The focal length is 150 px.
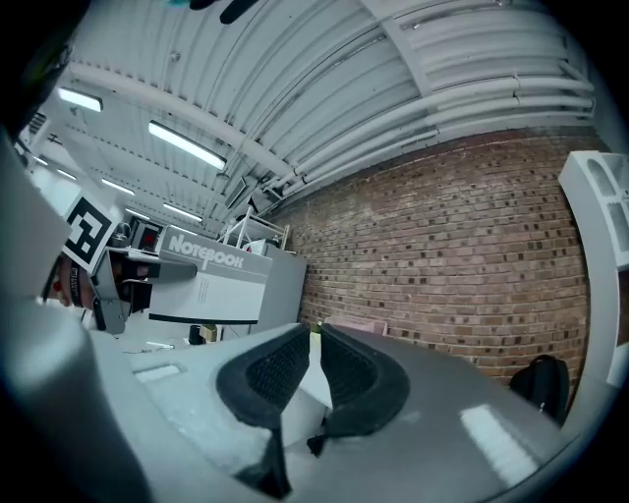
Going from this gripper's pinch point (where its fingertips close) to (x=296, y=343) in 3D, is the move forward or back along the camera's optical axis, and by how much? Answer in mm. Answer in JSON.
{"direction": "back", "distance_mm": 20}

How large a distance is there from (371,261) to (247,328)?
1.114 m

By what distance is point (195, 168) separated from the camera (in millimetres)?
2203

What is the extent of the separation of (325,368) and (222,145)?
2700 mm

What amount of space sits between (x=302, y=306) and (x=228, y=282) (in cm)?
138.7

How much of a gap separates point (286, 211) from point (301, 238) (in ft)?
2.540

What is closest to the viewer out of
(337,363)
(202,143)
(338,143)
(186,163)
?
(337,363)

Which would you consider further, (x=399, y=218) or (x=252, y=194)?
(x=252, y=194)

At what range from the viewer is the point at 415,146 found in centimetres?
109.7

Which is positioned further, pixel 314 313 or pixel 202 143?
pixel 202 143

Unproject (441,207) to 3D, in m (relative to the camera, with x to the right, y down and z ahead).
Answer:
(0.913, -0.313, 0.857)

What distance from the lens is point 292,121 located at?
138.3cm

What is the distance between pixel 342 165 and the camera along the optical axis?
146.7cm

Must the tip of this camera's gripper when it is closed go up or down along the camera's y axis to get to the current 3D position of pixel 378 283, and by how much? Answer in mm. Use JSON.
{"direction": "down", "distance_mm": 188}

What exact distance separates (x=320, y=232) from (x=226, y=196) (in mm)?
2759

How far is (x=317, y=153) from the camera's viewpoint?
1404 millimetres

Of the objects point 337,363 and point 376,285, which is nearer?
point 337,363

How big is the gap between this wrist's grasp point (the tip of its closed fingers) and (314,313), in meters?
1.378

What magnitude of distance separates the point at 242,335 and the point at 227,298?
1.060 metres

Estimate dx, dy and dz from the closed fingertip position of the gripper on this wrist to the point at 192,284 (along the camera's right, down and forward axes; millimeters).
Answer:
(-183, -1, 84)

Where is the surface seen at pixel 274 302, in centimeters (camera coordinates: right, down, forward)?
(-35.2, 44.8, 125.0)

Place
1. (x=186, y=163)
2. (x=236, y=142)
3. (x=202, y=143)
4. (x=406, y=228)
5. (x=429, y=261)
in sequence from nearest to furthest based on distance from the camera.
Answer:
(x=429, y=261) < (x=406, y=228) < (x=236, y=142) < (x=202, y=143) < (x=186, y=163)

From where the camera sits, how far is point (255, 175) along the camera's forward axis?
7.678 ft

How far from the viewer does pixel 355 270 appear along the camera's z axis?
1.224 metres

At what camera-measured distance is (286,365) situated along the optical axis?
0.075 meters

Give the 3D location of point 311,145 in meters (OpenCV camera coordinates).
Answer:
(-0.046, -1.357, 1.683)

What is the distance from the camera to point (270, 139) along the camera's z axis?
1.655 m
